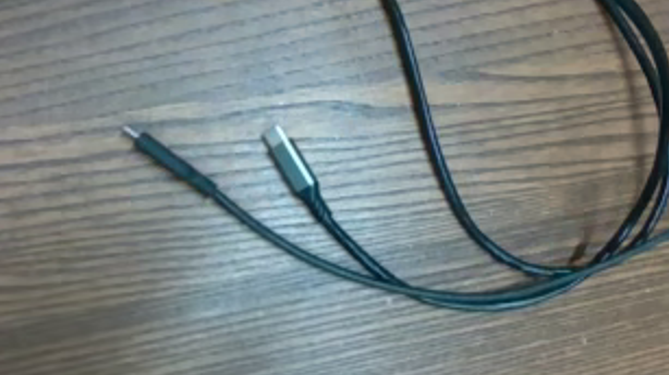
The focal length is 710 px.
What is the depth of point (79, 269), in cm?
26.9
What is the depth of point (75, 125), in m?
0.269
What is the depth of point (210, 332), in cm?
28.4
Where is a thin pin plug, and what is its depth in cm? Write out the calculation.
Position in the image: (282, 144)
Edges: (270, 128), (311, 198)
Size in pixels = sqrt((311 - 270)**2 + (198 - 128)**2) = 81 px
True size ~ 3.3 cm
Depth = focal length * true size / size in pixels = 710 * 3.3 / 81 = 28.9 cm
